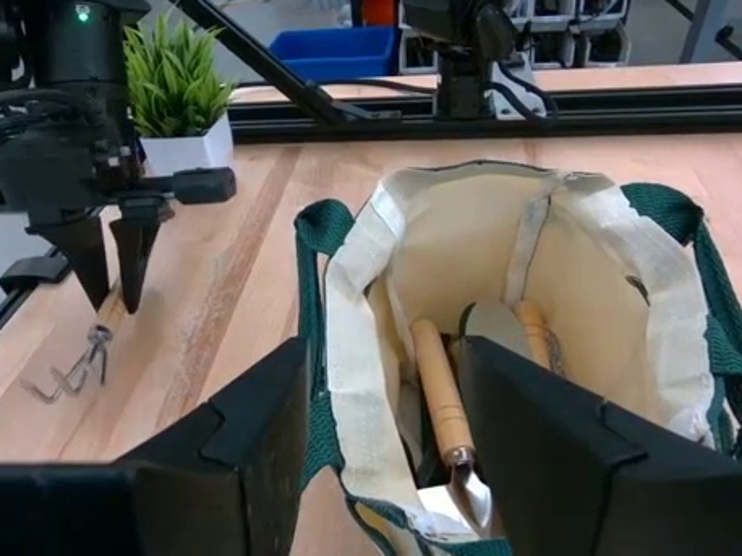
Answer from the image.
Relative to the end effector, the bag at (655, 323) falls on the right.
Projected onto the approach axis, the distance from the fingertips to the bag at (655, 323) comes to 7 cm.
